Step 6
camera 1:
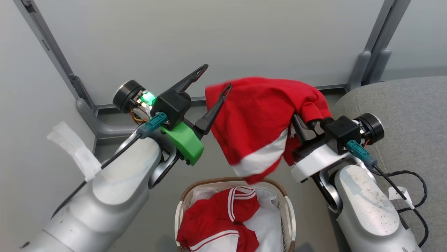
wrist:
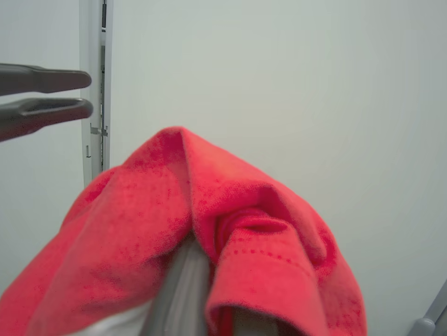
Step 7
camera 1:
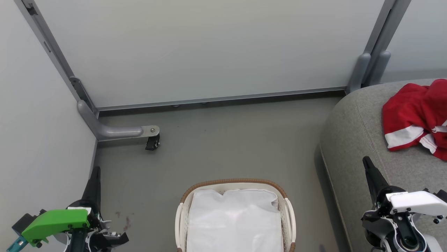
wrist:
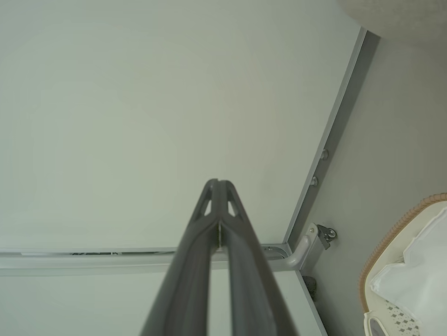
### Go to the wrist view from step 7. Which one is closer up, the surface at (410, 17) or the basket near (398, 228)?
The surface at (410, 17).

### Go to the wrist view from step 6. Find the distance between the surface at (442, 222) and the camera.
49.1 cm.

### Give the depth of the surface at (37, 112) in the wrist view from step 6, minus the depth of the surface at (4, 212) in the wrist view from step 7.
-53.5 cm.

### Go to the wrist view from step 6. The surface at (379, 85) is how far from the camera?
46.3 cm.

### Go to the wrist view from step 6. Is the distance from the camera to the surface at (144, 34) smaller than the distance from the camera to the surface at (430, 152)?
No.

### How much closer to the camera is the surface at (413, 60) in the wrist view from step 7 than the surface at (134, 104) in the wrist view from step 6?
15.1 cm.

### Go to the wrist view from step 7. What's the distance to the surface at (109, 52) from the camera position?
50.7 cm.

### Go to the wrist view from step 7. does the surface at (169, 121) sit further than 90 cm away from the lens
No.

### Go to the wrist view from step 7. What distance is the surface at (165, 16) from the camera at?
49.3 cm.

